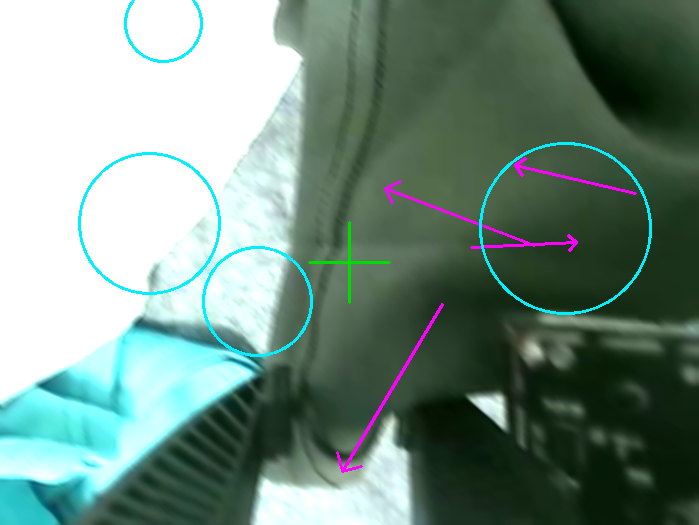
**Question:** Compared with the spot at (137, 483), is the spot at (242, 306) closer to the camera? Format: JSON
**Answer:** {"value": false}

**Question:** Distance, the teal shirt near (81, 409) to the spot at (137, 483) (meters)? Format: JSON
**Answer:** {"value_m": 0.10}

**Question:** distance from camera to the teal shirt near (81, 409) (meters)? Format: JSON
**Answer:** {"value_m": 0.18}

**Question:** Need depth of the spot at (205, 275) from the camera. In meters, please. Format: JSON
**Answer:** {"value_m": 0.17}

